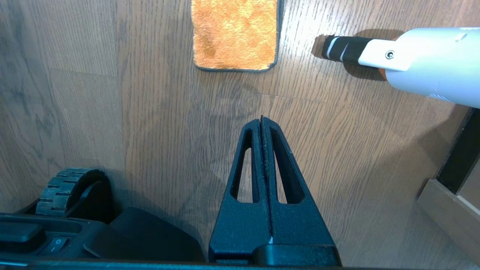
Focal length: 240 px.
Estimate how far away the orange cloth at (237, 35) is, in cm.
39.1
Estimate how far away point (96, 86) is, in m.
0.442
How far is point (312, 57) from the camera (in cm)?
40.6
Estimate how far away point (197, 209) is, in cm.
53.1
